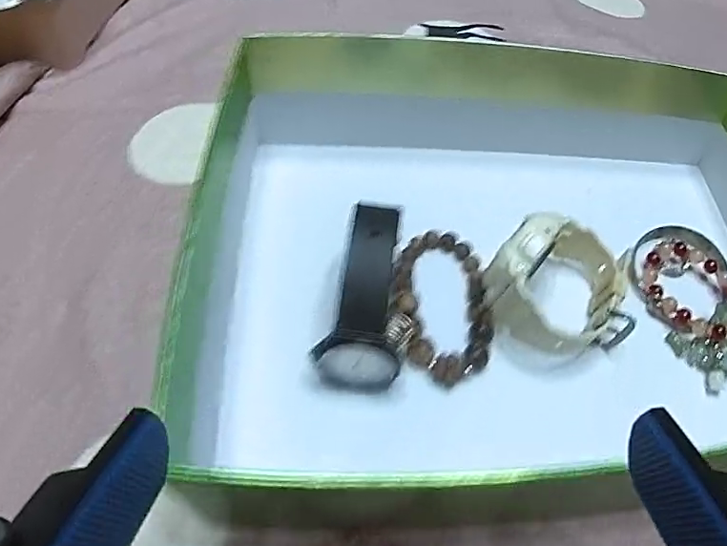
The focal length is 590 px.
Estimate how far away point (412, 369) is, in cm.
23.9
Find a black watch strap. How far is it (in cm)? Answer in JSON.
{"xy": [372, 239], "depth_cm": 21.3}
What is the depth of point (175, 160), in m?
0.305
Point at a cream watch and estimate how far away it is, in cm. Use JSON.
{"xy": [547, 239], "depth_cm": 23.6}
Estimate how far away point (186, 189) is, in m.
0.293
